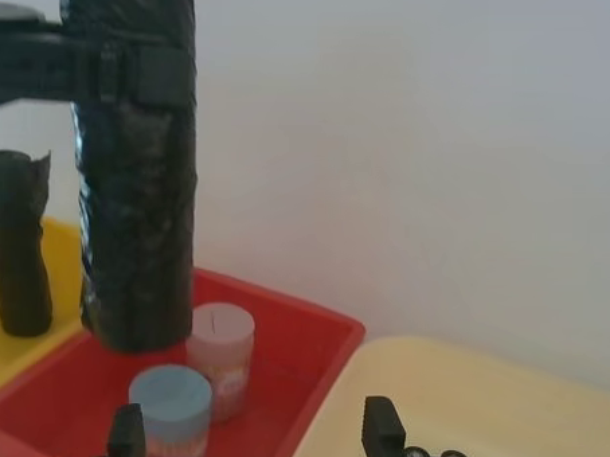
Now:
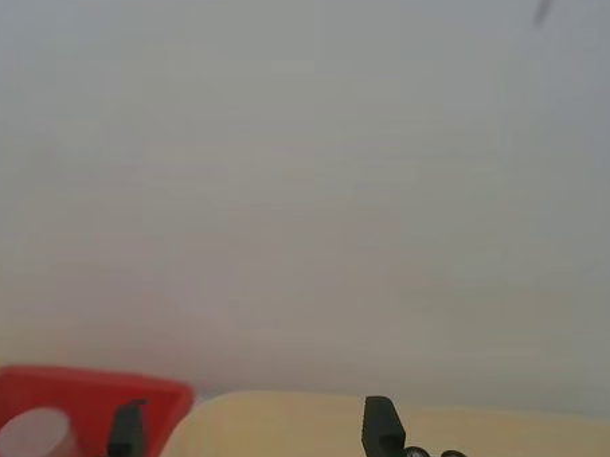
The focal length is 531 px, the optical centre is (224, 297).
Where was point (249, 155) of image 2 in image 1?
[529, 99]
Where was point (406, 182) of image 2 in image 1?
out of view
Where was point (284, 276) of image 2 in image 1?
[513, 231]
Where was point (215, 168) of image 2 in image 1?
[486, 106]
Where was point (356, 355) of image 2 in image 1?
[557, 329]
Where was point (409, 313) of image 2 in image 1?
out of view
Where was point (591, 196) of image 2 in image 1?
out of view
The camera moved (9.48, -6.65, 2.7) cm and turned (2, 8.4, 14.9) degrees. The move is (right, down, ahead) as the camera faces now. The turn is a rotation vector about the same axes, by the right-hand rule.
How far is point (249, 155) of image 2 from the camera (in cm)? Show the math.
Match in image 1: (529, 99)
Lens distortion: small
With the camera's turn undone = (529, 99) rotated by (-2, -8.4, -14.9) degrees = (378, 75)
Disparity in x = 378 - 249 = 129 px
Pixels from centre = 378 - 224 = 154 px
Depth = (focal length · move right - pixels from centre · move ahead) / disparity = (531 · 9.48 - 154 · 2.7) / 129 = (5033.88 - 415.8) / 129 = 4618.08 / 129 = 35.8 cm
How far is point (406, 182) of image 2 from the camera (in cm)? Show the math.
Match in image 1: out of view, so can't triangulate
Depth ≈ 33.9 cm
